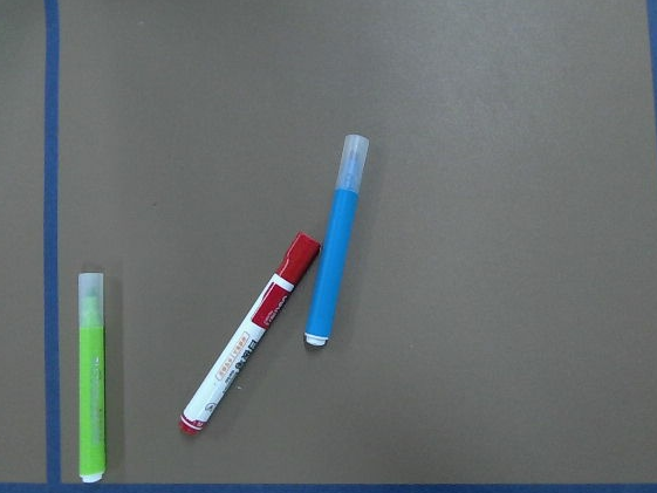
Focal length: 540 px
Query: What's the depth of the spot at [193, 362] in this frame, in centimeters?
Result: 35 centimeters.
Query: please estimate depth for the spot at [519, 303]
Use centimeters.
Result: 33 centimeters.
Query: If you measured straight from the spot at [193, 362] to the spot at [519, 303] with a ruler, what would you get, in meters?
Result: 0.21 meters.
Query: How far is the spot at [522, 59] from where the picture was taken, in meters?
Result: 0.35 meters.
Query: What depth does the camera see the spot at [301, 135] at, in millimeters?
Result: 356 millimeters.
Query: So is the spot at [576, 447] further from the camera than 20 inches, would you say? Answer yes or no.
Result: No.
